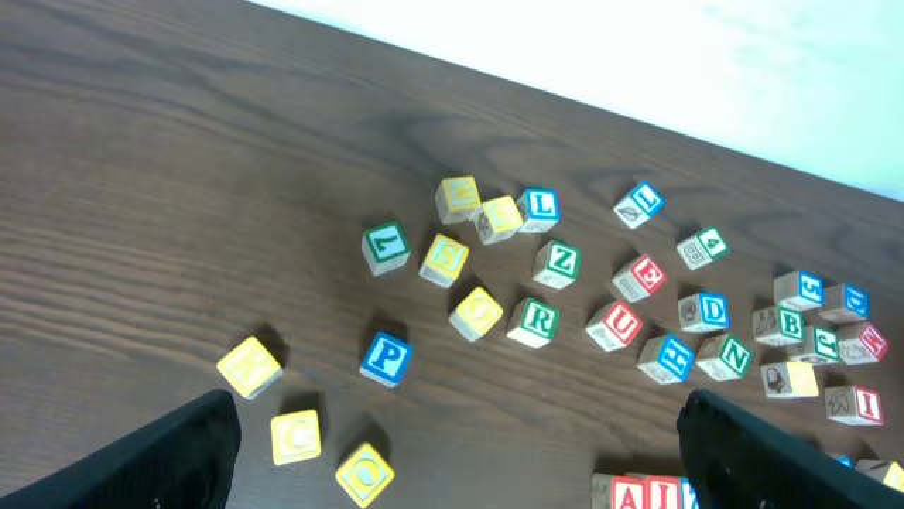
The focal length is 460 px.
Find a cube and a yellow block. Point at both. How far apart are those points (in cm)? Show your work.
Cube: pixel (249, 368), depth: about 31.3 cm
Yellow block: pixel (293, 429), depth: about 30.7 cm
Offset in the image plane: about 5.1 cm
Depth offset = 31.3 - 30.7 = 0.6 cm
Total distance = sqrt(offset in the image plane^2 + depth offset^2) = sqrt(5.1^2 + 0.6^2) = 5.1 cm
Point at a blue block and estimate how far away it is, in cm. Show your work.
Pixel: (390, 352)
Opposite edges: (377, 380), (398, 338)
Apparent span = sqrt((398 - 377)^2 + (380 - 338)^2) = 47 px
Real span: about 3.3 cm
Distance from the camera = focal length * real span / apparent span = 460 * 3.3 / 47 = 32.3 cm
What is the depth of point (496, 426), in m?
0.370
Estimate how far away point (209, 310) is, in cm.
34.7
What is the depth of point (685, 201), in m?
0.506
